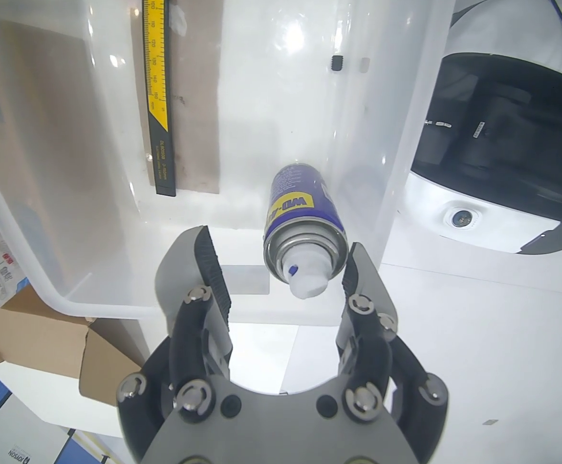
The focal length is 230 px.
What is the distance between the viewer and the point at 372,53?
0.490 feet

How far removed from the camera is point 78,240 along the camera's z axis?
16.8 cm

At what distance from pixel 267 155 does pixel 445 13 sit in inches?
5.06

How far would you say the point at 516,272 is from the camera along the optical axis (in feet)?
3.496

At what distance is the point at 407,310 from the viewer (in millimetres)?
1197

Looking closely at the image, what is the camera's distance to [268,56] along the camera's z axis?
0.498ft

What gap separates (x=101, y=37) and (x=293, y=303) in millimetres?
218

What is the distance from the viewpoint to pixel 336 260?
116 millimetres

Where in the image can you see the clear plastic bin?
(411,139)

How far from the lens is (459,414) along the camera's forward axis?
5.987 feet

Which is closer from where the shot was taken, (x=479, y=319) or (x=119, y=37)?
(x=119, y=37)

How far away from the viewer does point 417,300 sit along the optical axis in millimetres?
1160

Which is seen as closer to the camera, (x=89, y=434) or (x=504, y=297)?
(x=504, y=297)

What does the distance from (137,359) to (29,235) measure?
0.261 meters

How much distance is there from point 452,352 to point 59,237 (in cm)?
191.6

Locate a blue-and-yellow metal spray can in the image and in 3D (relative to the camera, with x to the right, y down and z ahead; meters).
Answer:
[304, 213], at (0.012, -0.009, 0.115)

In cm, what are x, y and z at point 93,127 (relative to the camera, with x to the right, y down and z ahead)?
(-14.4, -8.0, 17.0)

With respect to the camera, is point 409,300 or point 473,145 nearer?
point 473,145

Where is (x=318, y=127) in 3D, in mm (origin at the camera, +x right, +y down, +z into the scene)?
(28, -77, 172)
